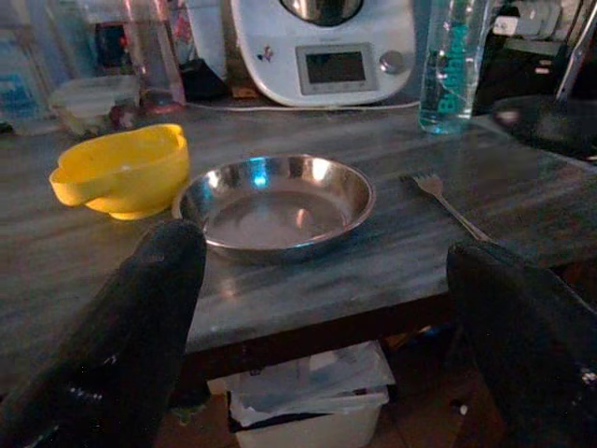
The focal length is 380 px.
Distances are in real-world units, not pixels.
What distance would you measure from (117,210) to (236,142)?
22.1 centimetres

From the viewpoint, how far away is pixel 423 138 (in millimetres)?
483

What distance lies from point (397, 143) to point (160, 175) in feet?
0.969

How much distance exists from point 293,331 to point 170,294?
0.172 metres

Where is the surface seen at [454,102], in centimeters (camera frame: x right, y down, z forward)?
(19.5, -15.2, 47.7)

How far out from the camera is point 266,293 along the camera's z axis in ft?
0.815

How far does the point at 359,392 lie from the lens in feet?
2.257

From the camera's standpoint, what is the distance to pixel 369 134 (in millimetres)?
501

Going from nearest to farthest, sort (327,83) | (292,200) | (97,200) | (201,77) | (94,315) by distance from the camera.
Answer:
(94,315) < (97,200) < (292,200) < (327,83) < (201,77)

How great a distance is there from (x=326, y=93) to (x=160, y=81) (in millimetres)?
274

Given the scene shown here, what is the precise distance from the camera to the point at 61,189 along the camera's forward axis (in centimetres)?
27.4

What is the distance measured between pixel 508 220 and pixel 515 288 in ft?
0.883

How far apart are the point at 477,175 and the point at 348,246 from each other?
186mm

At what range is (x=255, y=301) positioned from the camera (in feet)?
0.798

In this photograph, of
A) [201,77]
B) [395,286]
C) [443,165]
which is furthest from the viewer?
[201,77]

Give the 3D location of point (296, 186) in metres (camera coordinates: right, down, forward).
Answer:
(-0.004, -0.034, 0.355)

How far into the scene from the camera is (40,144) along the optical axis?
0.523 m

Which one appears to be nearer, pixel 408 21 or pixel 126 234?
pixel 126 234

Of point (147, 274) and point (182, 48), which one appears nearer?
point (147, 274)

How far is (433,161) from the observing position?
0.418 metres

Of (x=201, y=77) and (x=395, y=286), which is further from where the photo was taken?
(x=201, y=77)

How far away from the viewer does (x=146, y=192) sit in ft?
0.999

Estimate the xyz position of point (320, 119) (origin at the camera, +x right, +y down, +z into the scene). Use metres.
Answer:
(0.029, -0.152, 0.565)
